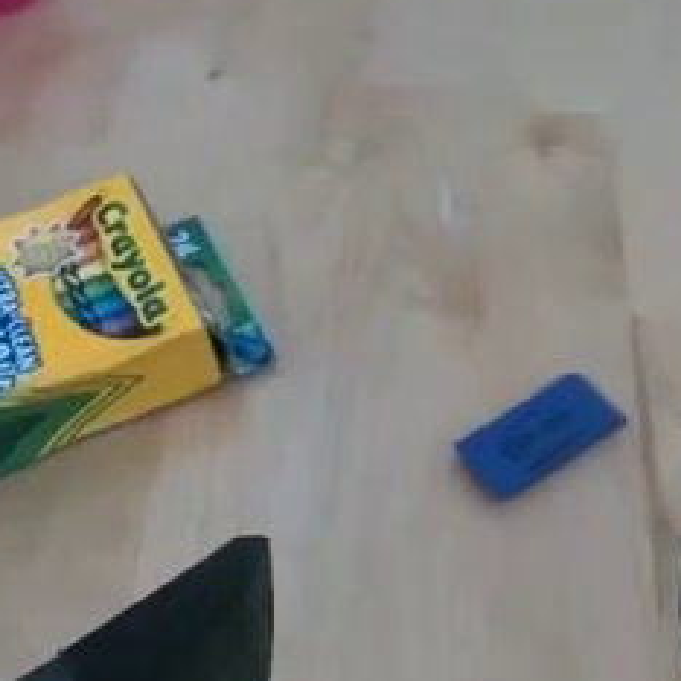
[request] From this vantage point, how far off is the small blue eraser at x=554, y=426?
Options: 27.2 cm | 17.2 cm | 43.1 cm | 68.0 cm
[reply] 27.2 cm
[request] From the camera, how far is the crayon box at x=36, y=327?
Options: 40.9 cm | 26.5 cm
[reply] 26.5 cm
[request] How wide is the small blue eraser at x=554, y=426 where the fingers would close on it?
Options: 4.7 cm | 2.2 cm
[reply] 2.2 cm
